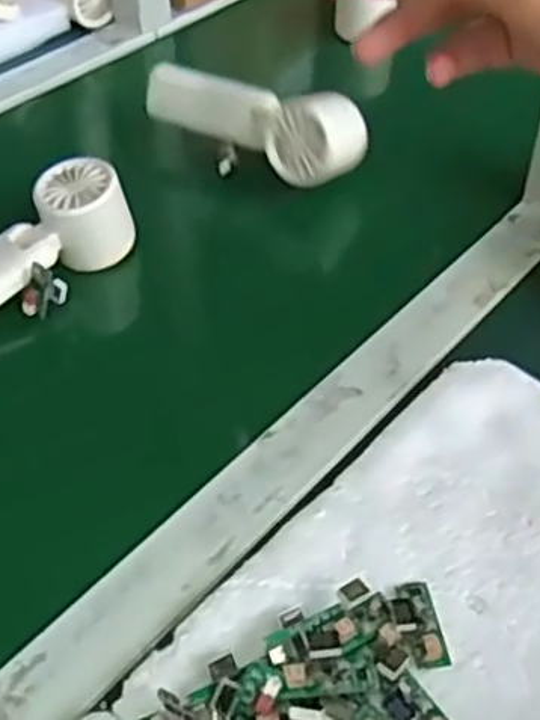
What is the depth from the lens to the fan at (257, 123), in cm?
62.2
